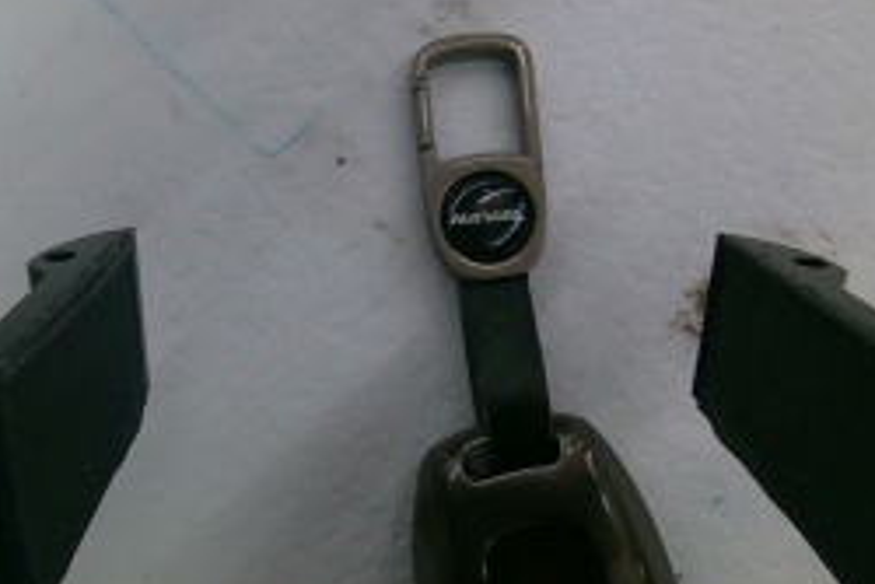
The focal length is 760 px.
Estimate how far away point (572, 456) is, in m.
0.120
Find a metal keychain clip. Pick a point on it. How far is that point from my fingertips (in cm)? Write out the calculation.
Where the fingertips would meet: at (411, 288), depth ≈ 11.4 cm
Metal keychain clip: at (484, 190), depth ≈ 13.0 cm
Ahead = object depth - fingertip depth = 13.0 - 11.4 = 1.6 cm
Right of the fingertips ≈ 1.4 cm
Down from the fingertips ≈ -1.6 cm
Total distance = √(ahead² + right² + down²) = √(1.6² + 1.4² + (-1.6)²) = 2.7 cm
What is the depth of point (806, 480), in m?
0.080
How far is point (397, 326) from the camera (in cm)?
13.8
